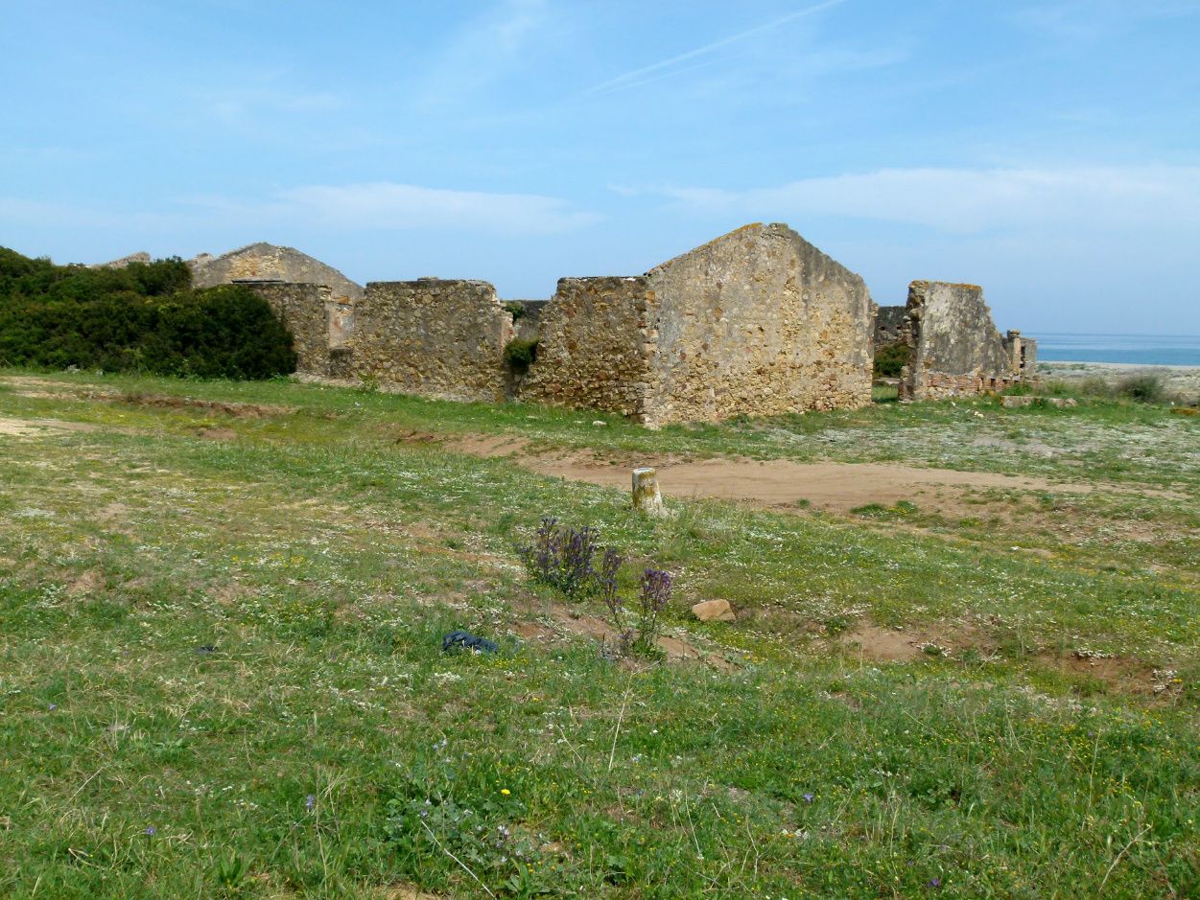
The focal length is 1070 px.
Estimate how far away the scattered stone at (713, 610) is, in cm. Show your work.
Edges: (691, 612), (732, 610)
Real span ~ 31.7 cm
Apparent span = sqrt((732 - 691)**2 + (612 - 610)**2) = 41 px
Depth = focal length * real span / apparent span = 1070 * 31.7 / 41 = 827.3 cm
